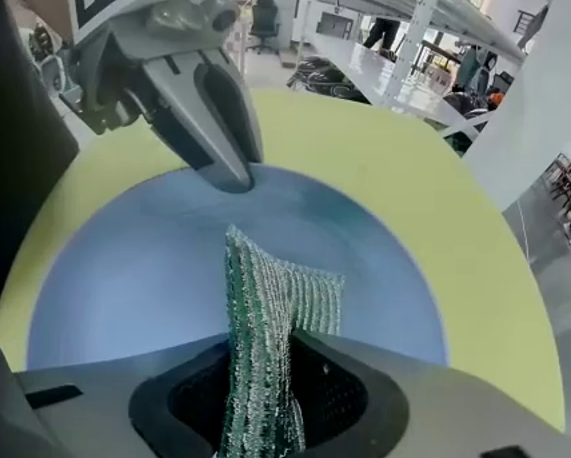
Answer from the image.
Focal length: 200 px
Operator: The spot at (222, 174): less than 28 centimetres from camera?
Robot: Yes
Operator: The spot at (363, 100): less than 220 centimetres from camera?
Robot: Yes
Operator: The spot at (447, 172): less than 40 centimetres from camera?
Robot: Yes
Operator: The spot at (214, 127): less than 20 centimetres from camera?
Robot: Yes
Operator: The spot at (283, 127): less than 50 centimetres from camera?
Robot: Yes
